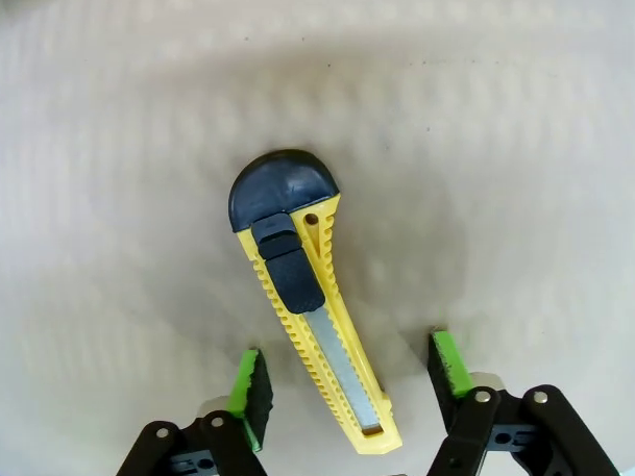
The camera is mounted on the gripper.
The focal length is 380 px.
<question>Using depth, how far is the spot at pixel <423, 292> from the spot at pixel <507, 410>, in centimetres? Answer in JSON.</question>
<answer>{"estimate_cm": 5.9}</answer>
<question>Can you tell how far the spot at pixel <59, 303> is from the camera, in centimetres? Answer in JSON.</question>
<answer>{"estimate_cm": 14.8}</answer>
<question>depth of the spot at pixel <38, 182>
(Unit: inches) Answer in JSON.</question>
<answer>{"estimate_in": 5.0}</answer>
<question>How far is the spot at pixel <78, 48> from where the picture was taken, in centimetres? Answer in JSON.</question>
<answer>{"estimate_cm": 10.9}</answer>
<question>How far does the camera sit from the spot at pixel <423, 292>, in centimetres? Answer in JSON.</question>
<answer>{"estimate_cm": 13.8}</answer>
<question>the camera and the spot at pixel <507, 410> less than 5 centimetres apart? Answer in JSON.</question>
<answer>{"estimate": false}</answer>
